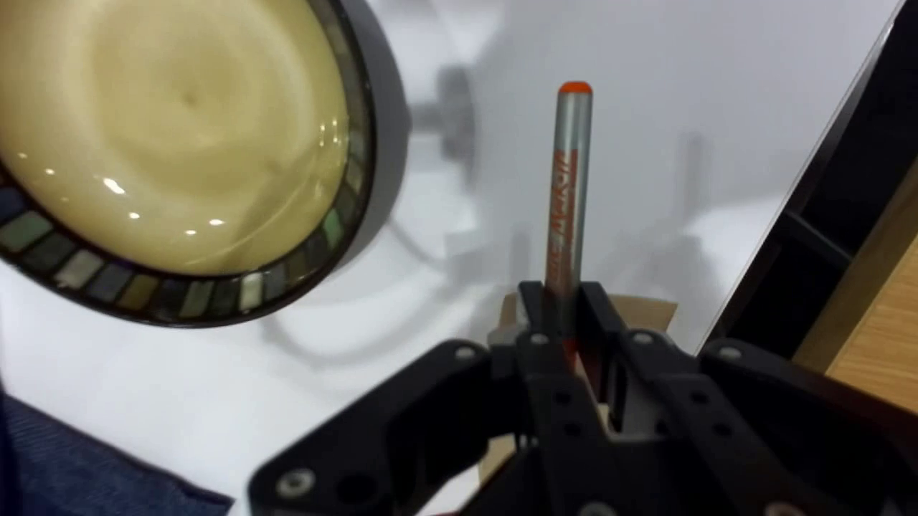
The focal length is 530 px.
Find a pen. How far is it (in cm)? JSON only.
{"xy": [569, 201], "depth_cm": 15.8}
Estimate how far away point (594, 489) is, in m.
0.074
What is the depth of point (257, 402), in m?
0.357
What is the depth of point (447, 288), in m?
0.316
